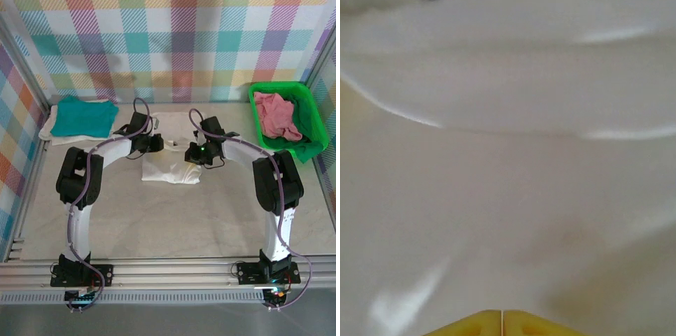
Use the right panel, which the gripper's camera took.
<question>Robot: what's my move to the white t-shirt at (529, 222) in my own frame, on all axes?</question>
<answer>right 10 mm, up 1 mm, forward 47 mm</answer>
